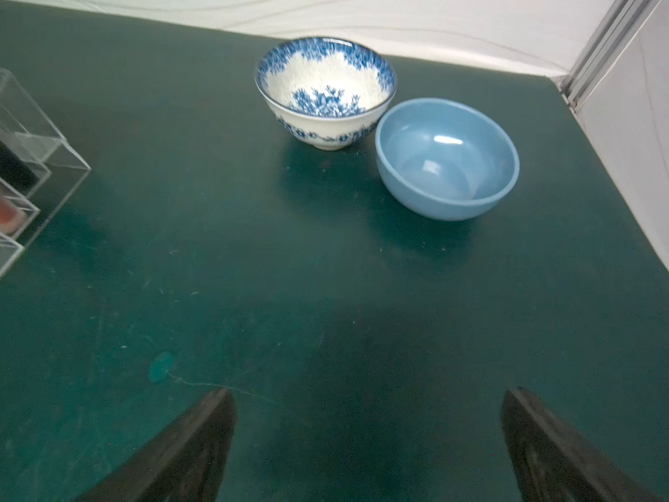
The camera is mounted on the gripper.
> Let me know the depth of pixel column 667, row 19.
Pixel column 667, row 19 sits about 27.1 centimetres away.
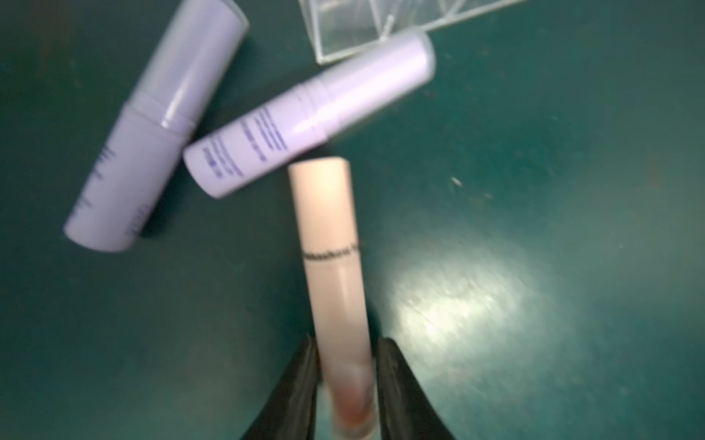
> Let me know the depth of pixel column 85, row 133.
Pixel column 85, row 133 sits about 8.3 centimetres away.
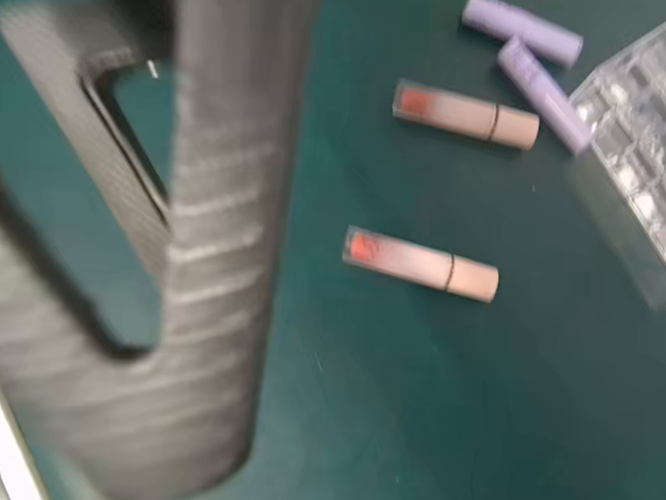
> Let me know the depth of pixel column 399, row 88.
Pixel column 399, row 88 sits about 37.4 centimetres away.
